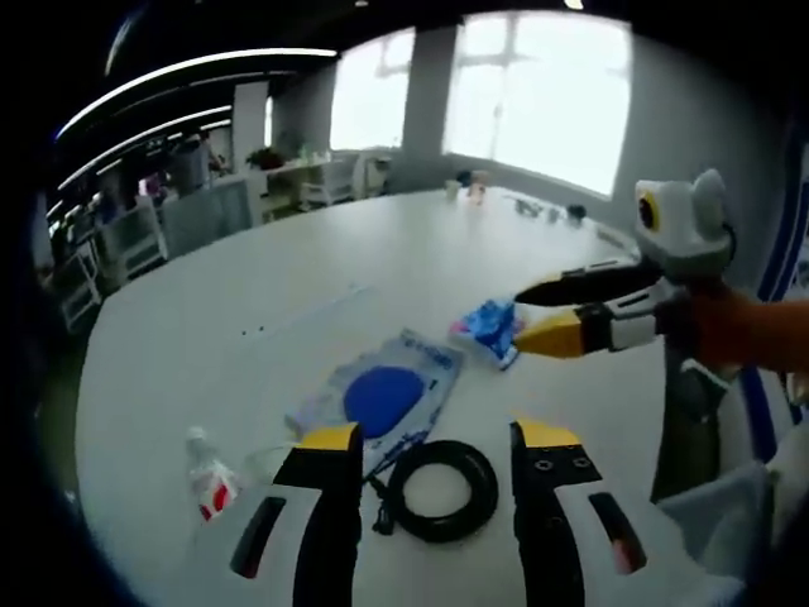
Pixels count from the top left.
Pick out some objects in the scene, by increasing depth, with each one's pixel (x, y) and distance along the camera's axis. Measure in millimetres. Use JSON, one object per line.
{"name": "black coiled cable", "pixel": [482, 478], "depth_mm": 229}
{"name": "blue round object", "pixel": [381, 396], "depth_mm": 299}
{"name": "blue crumpled plastic package", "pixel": [493, 326], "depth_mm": 401}
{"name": "white chair", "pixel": [335, 183], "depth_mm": 2475}
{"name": "white chair", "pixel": [371, 171], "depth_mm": 2655}

